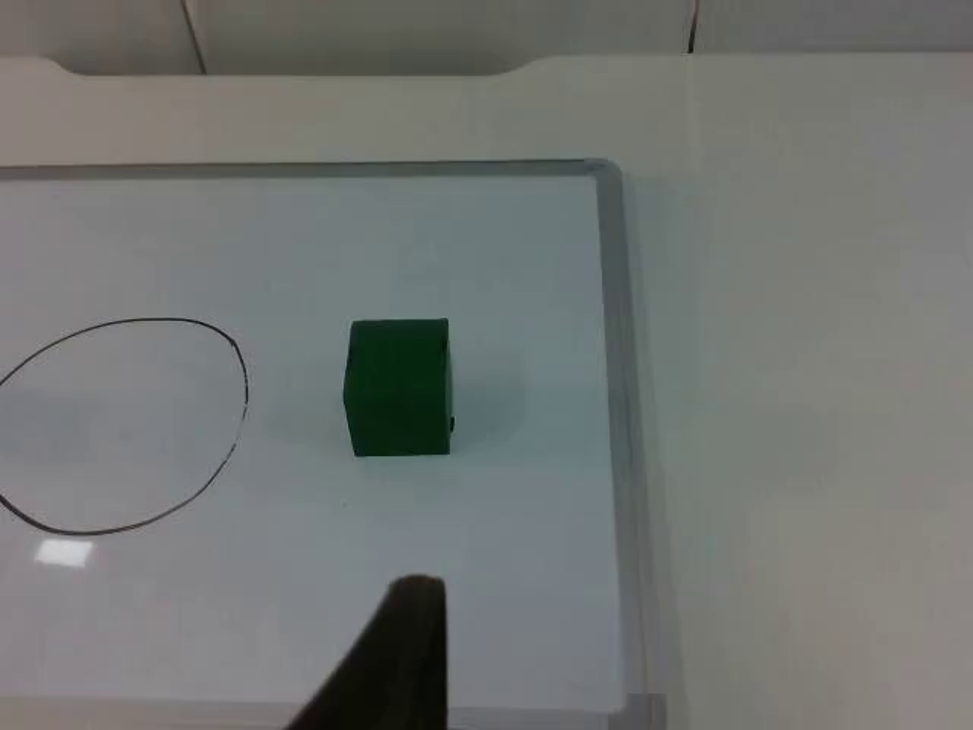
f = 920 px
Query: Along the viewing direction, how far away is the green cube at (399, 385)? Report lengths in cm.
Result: Close to 44.0 cm.
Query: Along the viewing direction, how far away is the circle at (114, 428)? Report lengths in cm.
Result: Close to 49.6 cm.
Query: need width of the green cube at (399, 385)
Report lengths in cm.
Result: That'd be about 5.1 cm.
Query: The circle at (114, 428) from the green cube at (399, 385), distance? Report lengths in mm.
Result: My estimate is 167 mm.
